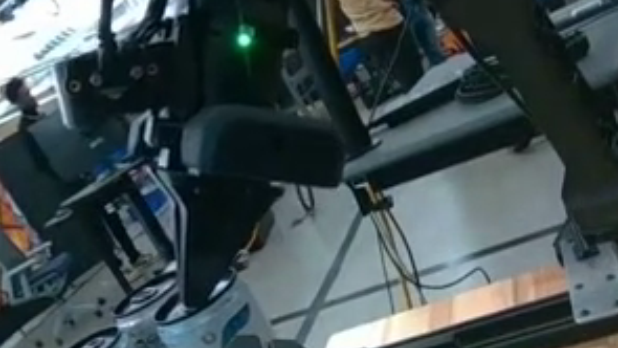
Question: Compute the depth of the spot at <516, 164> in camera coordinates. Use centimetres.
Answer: 385.5 cm

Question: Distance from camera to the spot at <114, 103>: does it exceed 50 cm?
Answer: no

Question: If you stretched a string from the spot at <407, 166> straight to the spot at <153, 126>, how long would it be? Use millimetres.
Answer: 824 mm

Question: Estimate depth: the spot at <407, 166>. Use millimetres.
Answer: 1127 mm

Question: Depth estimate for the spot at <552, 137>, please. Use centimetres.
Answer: 61.8 cm

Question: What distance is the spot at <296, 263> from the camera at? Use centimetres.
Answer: 399.7 cm

